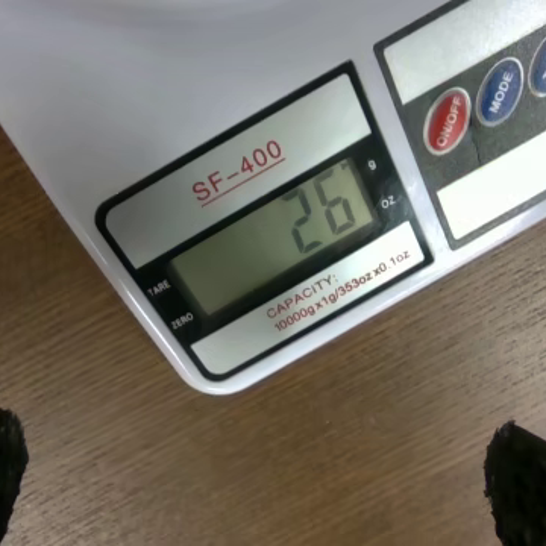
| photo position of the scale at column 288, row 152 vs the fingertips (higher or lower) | higher |
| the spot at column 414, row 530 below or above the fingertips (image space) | below |
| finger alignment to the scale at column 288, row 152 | 0 inches to the right; 2 inches up |
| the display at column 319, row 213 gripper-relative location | 1 inch to the right; 1 inch up; 2 inches forward |
